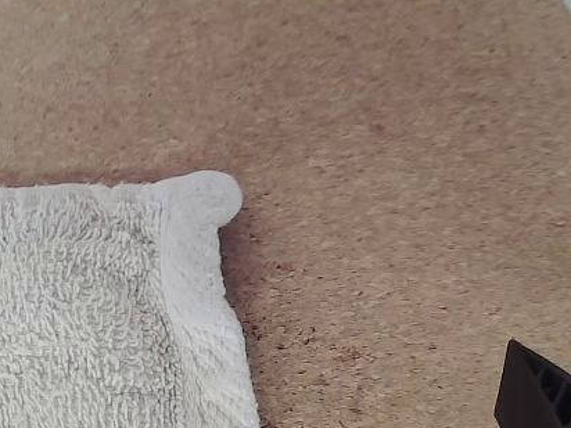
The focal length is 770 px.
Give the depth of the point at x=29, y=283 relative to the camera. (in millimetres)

156

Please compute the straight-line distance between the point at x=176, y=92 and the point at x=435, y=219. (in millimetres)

62

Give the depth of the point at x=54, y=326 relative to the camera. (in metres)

0.152

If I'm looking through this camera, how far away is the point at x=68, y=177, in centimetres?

16.3

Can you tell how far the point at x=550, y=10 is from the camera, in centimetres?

16.1

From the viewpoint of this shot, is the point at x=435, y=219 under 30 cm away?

Yes

